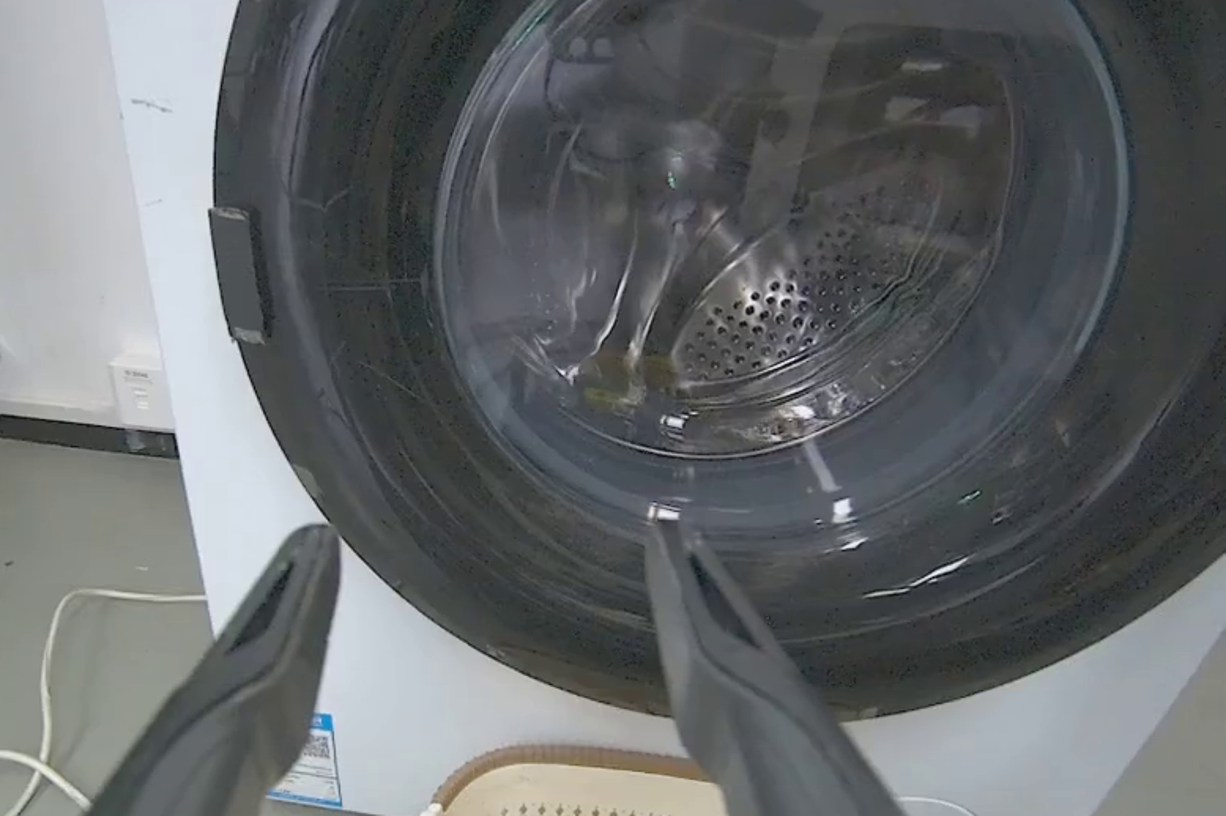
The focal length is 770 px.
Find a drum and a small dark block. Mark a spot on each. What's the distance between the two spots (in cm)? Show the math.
Drum: pixel (820, 285), depth ≈ 39.4 cm
Small dark block: pixel (237, 278), depth ≈ 34.3 cm
Offset in the image plane ≈ 28.1 cm
Depth offset = 39.4 − 34.3 = 5.1 cm
Straight-line distance = √(offset in the image plane² + depth offset²) = √(28.1² + 5.1²) = 28.6 cm
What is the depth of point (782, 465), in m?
0.440
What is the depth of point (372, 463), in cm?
39.6
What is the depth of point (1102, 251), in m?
0.334
